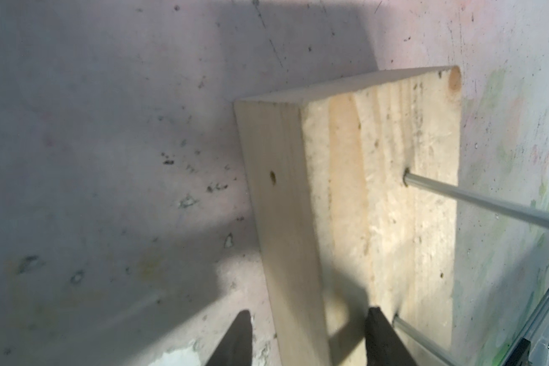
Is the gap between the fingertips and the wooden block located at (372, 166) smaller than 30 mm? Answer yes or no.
No.
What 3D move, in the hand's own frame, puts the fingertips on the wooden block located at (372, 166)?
Right 19 mm; up 46 mm; forward 12 mm.
